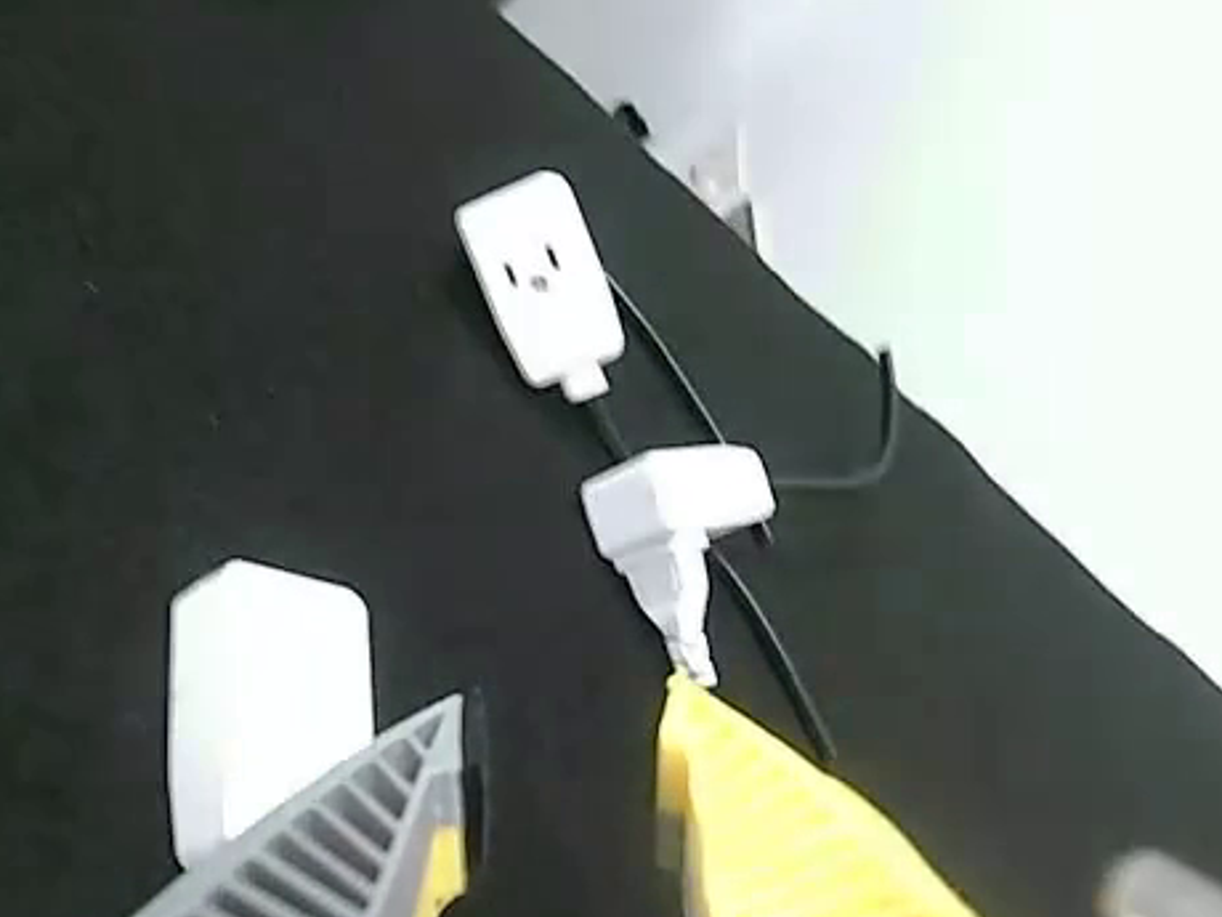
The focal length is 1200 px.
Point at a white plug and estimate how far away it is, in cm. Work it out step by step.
Location: (524, 235)
Opposite edges: (505, 187), (594, 398)
Size in the image = √((594 - 505)² + (398 - 187)²) = 229 px
Actual size ≈ 5.8 cm
Distance from the camera = focal length · actual size / size in the image = 1200 · 5.8 / 229 = 30.4 cm
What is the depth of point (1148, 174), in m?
0.967
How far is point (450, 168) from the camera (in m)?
0.336
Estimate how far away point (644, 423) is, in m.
0.350
